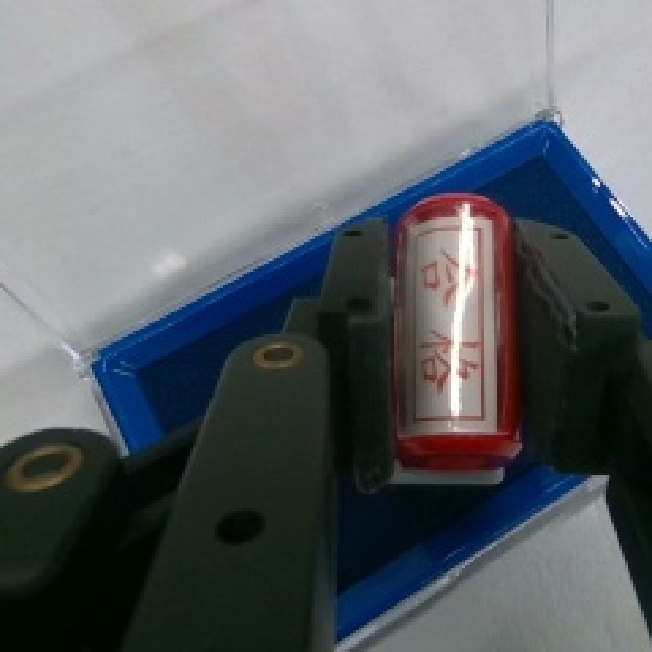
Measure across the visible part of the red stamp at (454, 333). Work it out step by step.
Actual size ≈ 5.0 cm
Opposite edges: (451, 194), (457, 473)
Size in pixels = √((457 − 451)² + (473 − 194)²) = 279 px
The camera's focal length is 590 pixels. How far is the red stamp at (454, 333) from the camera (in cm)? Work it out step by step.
Distance = focal length × actual size / size in pixels = 590 × 5.0 / 279 = 10.6 cm
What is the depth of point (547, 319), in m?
0.091
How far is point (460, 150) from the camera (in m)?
0.176
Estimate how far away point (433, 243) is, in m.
0.107
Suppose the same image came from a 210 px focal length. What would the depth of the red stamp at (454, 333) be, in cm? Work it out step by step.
Distance = focal length × actual size / size in pixels = 210 × 5.0 / 279 = 3.8 cm
